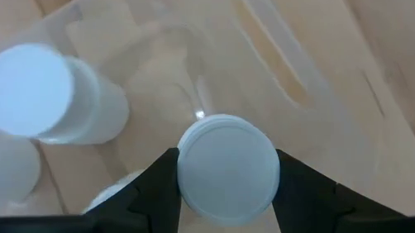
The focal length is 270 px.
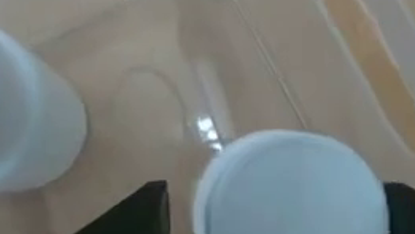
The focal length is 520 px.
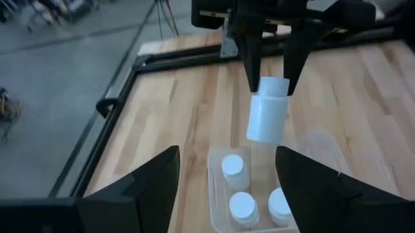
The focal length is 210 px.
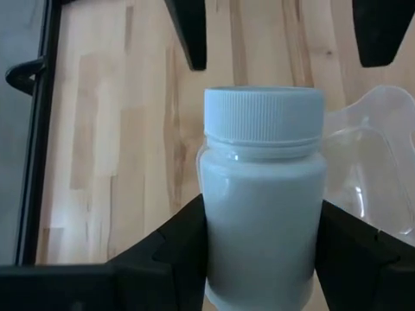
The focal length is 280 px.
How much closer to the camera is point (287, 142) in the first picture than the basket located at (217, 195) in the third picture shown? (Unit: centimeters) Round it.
22 centimetres.

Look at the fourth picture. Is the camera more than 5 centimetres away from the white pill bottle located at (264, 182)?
Yes.

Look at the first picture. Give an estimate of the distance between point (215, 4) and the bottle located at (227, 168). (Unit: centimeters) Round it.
13 centimetres.

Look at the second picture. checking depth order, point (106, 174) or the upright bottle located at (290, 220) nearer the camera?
The upright bottle located at (290, 220).

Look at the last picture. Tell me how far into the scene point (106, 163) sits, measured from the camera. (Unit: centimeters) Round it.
42 centimetres.

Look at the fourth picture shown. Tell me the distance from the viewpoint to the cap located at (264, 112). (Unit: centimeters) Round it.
7 centimetres.

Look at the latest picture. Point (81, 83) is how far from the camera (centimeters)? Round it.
48 centimetres.

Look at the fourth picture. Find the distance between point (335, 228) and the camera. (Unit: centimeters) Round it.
8 centimetres.

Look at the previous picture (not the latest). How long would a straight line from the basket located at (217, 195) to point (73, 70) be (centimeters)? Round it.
269 centimetres.

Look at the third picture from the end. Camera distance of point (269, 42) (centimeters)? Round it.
18 centimetres.

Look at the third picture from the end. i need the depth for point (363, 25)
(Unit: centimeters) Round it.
18 centimetres.

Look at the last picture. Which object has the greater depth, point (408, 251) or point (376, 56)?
Point (376, 56).

